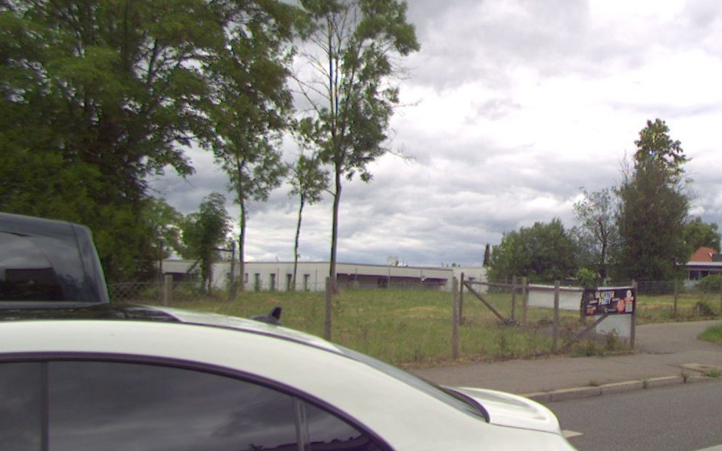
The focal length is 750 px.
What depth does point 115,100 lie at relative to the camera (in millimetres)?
24484

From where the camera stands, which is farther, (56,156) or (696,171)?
(696,171)

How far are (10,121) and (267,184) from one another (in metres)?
17.6

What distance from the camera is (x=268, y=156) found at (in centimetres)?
3882

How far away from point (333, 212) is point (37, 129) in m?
13.0

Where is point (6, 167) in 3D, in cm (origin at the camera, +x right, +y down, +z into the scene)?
(-957, -145, 2264)

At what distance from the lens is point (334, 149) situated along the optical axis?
33.0 meters

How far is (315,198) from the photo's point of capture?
42414mm

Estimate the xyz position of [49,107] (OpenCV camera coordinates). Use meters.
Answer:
(-9.11, -3.35, 24.48)

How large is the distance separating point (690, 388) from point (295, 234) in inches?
1296

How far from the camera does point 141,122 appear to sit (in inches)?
1038

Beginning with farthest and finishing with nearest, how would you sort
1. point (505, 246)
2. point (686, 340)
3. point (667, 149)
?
point (667, 149) → point (505, 246) → point (686, 340)

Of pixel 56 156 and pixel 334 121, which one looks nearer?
pixel 56 156

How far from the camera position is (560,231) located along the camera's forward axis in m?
55.0

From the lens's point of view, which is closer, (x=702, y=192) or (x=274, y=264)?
(x=702, y=192)

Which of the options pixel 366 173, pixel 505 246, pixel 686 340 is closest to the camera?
pixel 686 340

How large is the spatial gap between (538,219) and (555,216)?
172 centimetres

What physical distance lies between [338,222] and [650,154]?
31665mm

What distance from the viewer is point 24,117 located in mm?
23985

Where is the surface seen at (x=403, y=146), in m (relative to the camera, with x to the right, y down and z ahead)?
(2.05, -3.50, 34.77)

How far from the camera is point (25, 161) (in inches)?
918

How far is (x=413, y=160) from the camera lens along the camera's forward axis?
113ft

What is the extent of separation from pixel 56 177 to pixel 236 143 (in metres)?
9.98
